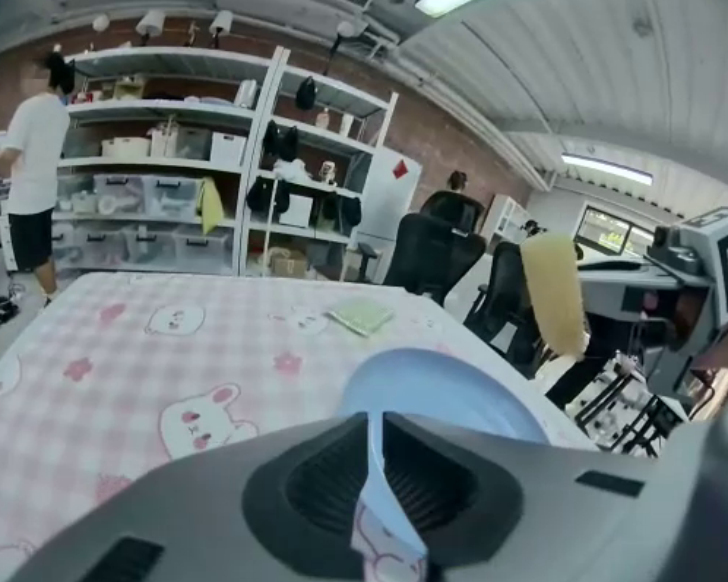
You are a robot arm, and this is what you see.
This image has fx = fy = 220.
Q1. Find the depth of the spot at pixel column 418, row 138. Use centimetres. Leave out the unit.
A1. 243.2

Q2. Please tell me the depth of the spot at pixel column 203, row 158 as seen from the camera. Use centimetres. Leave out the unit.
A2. 132.5

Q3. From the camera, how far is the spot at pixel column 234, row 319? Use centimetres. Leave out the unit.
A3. 28.9

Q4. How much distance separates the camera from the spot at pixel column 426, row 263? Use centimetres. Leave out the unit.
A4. 106.3

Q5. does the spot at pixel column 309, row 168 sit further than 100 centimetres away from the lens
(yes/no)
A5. yes

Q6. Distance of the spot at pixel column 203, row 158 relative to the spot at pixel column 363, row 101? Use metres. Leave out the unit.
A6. 1.369

